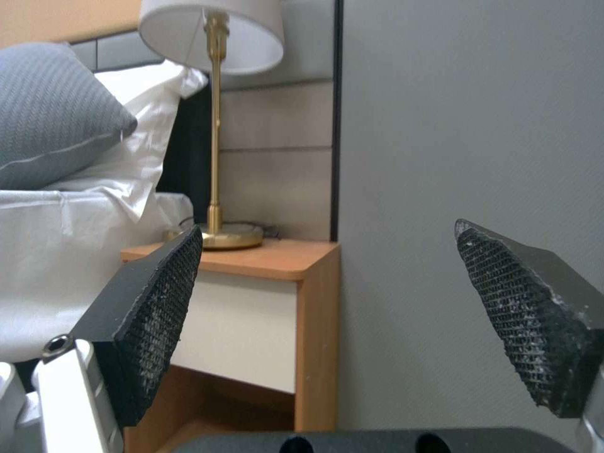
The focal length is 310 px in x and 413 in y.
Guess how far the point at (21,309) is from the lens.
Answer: 0.436 meters
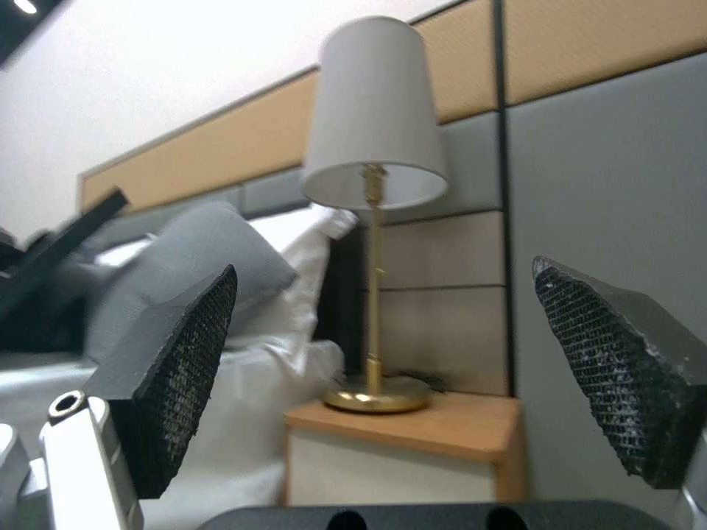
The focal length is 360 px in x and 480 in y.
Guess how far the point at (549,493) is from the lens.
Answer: 0.686 meters
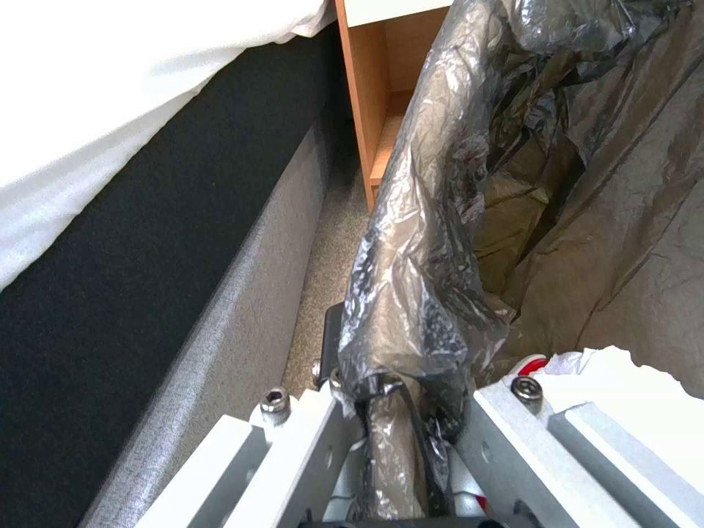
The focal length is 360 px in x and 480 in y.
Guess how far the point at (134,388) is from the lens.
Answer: 0.321 meters
